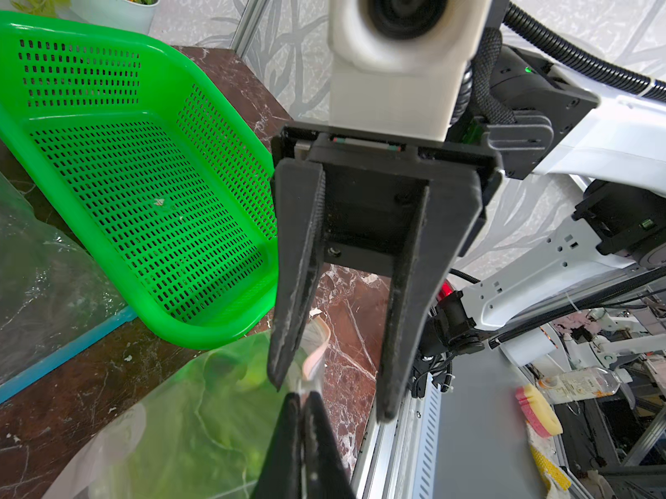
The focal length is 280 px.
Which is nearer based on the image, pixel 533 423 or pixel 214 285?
pixel 214 285

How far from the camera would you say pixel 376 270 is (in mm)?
158

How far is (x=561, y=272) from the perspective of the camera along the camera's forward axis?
1.239 ft

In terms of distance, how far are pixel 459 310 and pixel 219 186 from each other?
44.3cm

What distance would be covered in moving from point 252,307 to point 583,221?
1.281 feet

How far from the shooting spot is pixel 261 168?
41.0cm

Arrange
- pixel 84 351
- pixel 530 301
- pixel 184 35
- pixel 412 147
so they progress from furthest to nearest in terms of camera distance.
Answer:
pixel 184 35 > pixel 530 301 > pixel 84 351 > pixel 412 147

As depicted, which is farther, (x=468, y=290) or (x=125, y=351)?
(x=468, y=290)

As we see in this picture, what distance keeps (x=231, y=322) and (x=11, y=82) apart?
1.103 ft

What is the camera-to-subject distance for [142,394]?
0.834 feet

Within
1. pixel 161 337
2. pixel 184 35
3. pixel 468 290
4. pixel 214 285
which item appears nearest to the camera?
pixel 161 337

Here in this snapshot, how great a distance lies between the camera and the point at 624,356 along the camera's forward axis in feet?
3.73

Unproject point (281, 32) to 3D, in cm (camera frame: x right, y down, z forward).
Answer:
(-13.7, -52.7, 71.2)

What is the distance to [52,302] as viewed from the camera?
0.23 metres

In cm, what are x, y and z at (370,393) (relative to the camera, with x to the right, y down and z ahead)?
(5.6, 21.1, 44.8)

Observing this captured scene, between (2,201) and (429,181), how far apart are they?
12.67 inches

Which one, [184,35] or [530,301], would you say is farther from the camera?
[184,35]

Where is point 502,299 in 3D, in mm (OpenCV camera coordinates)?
(246, 68, 438)

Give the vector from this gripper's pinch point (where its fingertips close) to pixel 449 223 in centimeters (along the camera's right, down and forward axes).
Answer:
(5.0, -5.9, 1.0)

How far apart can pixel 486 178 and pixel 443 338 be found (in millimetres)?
455

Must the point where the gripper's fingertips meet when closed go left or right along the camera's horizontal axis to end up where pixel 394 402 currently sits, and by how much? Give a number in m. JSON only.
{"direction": "right", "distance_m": 0.028}

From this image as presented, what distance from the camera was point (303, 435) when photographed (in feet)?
0.25

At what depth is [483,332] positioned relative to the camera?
48.1 cm

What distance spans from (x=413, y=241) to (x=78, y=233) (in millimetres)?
248

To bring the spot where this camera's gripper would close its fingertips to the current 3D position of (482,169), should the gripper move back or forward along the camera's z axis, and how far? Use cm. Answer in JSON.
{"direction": "forward", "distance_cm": 3.1}

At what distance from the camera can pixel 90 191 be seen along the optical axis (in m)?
0.30

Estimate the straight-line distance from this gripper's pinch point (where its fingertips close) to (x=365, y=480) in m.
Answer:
0.36
